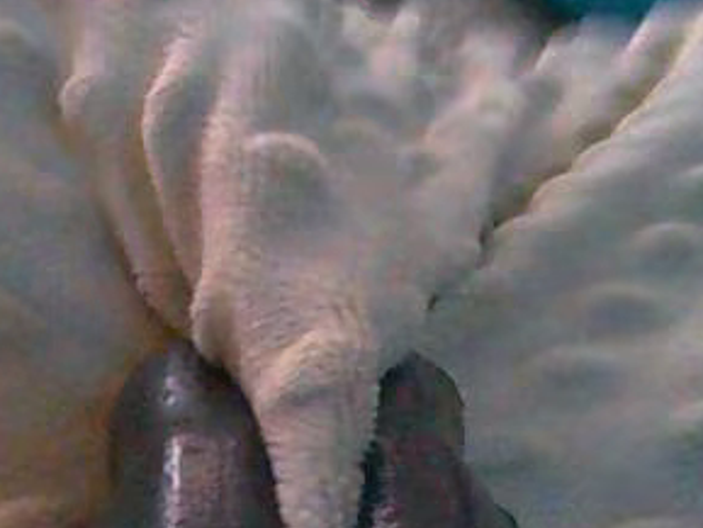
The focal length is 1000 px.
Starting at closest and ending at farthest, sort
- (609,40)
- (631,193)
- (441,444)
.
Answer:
(441,444) → (631,193) → (609,40)

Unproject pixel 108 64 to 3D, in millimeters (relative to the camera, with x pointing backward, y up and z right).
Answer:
(-115, 23, -28)

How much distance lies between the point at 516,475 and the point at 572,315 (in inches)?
1.06

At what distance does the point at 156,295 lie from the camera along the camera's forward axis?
100 mm

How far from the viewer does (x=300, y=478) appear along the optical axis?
0.070 meters

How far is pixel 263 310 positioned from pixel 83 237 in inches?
1.28

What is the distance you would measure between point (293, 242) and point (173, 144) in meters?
0.022

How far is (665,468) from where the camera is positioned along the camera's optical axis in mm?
106

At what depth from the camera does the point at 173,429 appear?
73 millimetres

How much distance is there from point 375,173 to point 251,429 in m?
0.051

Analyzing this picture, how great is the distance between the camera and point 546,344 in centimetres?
12.0

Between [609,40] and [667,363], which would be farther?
[609,40]

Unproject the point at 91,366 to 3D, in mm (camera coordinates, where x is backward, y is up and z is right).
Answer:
(-95, -10, -26)

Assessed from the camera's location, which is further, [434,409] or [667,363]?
[667,363]

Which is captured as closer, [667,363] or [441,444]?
[441,444]

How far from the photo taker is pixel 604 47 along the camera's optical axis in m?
0.190

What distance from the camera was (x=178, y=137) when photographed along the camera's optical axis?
0.104 metres

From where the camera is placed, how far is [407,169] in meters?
0.133

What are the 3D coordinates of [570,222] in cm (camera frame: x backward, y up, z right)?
(-13.7, 0.5, 2.8)

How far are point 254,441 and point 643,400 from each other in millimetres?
57

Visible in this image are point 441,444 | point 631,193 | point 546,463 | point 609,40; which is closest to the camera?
point 441,444

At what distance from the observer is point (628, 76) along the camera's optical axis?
181 mm
